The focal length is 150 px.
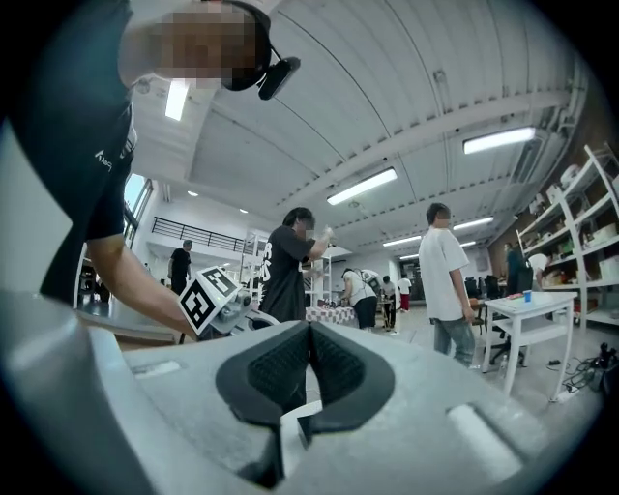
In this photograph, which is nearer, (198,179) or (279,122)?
(279,122)

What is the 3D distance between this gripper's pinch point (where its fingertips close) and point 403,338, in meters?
3.59

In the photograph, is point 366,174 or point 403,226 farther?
point 403,226

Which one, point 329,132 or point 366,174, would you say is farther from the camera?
point 366,174

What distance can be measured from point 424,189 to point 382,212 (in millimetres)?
1189

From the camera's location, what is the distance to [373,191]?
9.113 feet

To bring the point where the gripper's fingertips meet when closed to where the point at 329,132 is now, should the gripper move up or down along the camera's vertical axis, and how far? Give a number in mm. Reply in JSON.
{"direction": "up", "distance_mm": 1561}

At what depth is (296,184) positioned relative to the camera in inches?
104.94

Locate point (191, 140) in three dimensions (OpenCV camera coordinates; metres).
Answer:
(-1.595, -1.414, 1.354)

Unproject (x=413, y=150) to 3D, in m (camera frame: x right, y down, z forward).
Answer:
(1.549, -1.460, 1.702)

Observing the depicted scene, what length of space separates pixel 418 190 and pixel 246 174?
343.9cm

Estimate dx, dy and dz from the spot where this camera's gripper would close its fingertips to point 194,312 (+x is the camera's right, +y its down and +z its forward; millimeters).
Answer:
(-161, 43, 62)

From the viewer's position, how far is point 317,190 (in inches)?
99.95

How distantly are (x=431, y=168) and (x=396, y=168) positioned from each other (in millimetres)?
692

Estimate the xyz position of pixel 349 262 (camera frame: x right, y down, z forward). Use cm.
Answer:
(162.9, 66.6, 602.3)

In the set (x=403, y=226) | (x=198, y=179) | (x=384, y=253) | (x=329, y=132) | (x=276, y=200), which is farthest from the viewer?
(x=384, y=253)

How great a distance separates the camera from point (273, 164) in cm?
217.6

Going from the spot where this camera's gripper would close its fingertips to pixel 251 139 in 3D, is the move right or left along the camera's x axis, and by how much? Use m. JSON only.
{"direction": "left", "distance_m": 0.818}

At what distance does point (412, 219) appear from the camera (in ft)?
12.18

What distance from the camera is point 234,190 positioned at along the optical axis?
109.01 inches

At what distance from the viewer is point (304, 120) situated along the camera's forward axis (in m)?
1.47

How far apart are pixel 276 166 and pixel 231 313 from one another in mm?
2530

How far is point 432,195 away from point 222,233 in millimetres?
8692

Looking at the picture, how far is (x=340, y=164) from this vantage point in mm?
2147

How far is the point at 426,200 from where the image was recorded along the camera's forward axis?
2.81m

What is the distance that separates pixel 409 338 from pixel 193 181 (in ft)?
17.41

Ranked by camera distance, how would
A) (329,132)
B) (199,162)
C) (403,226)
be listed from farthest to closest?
1. (403,226)
2. (199,162)
3. (329,132)
